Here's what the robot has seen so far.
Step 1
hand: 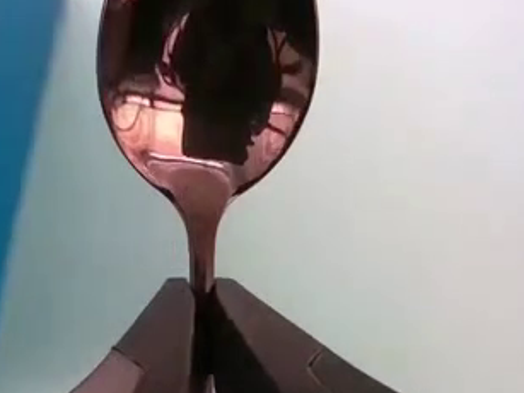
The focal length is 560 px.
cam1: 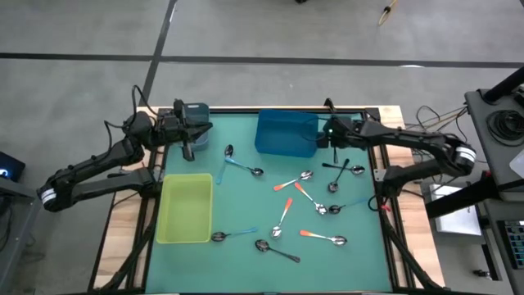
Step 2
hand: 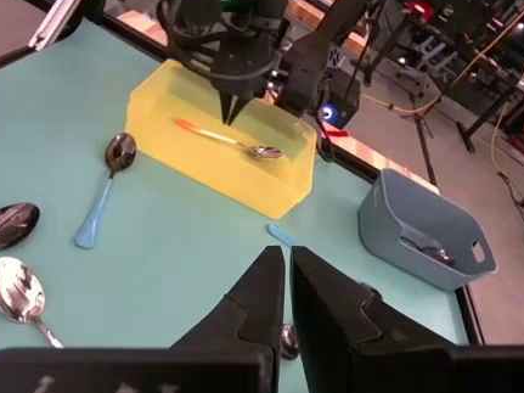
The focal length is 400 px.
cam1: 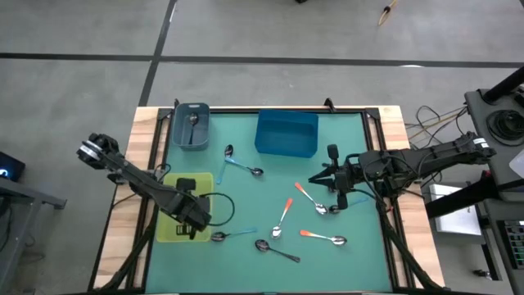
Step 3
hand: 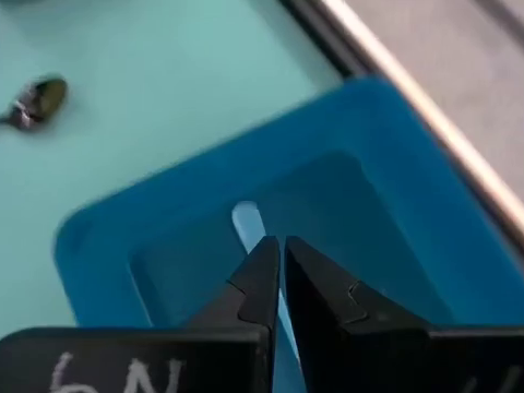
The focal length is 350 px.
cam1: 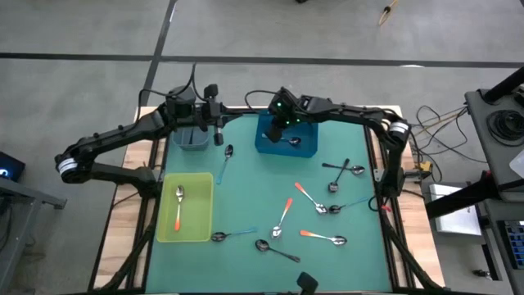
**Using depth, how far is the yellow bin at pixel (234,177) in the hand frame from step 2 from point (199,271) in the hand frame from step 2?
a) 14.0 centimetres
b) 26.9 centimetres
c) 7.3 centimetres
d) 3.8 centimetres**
a)

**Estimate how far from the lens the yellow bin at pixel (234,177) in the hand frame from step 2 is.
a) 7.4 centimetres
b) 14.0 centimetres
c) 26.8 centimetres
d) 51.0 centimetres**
d)

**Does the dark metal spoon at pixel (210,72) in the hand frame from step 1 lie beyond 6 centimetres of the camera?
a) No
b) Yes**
b)

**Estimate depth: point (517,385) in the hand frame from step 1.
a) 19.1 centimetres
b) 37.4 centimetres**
a)

